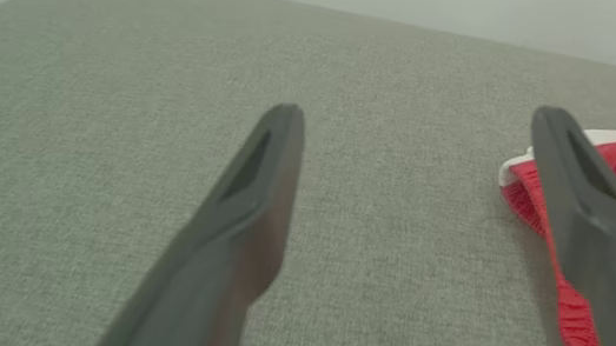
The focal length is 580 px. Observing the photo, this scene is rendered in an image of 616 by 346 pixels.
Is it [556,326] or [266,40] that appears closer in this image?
[556,326]

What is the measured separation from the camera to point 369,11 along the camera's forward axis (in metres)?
0.653

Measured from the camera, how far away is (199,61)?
0.377 metres

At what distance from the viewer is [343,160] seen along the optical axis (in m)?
0.304

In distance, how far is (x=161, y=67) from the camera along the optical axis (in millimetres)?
370

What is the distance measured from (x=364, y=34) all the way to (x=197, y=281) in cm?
37.8

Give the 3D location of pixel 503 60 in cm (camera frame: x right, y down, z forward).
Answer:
(15.1, -8.7, 42.1)

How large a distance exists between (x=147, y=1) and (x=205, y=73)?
0.133 meters

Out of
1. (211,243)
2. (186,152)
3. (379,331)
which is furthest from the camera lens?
(186,152)

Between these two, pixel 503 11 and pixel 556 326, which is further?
pixel 503 11

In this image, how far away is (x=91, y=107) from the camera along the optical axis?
1.093 feet

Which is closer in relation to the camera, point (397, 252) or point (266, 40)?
point (397, 252)

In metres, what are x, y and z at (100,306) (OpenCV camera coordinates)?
(-0.077, 0.050, 0.237)

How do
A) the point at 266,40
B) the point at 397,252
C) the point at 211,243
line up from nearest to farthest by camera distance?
1. the point at 211,243
2. the point at 397,252
3. the point at 266,40

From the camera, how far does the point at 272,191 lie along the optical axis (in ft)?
0.294

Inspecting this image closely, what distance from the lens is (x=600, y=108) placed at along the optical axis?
36.9cm

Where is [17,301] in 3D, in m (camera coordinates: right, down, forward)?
(-0.108, 0.048, 0.238)

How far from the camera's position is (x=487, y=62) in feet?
1.355

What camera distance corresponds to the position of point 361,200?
28.1cm

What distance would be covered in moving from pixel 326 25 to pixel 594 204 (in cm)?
38.3

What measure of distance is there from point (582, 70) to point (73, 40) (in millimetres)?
377

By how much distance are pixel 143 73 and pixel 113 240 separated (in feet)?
0.447

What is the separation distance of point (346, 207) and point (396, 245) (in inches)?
1.22
